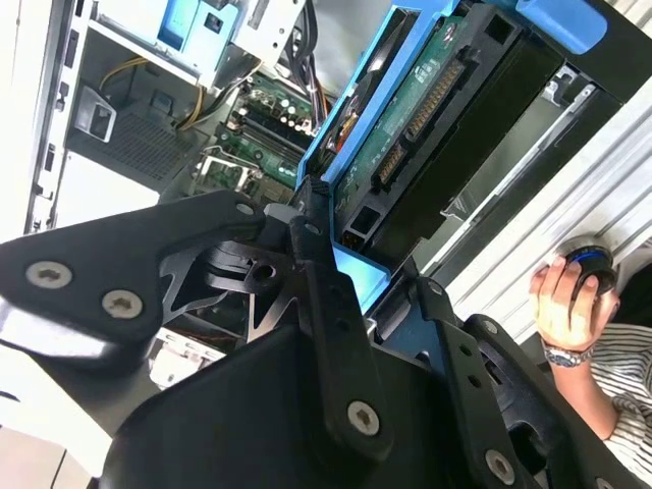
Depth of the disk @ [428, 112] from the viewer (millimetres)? 112
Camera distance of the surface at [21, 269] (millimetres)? 64
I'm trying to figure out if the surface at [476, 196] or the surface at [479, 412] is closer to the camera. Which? surface at [479, 412]
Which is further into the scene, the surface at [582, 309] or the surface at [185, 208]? surface at [582, 309]
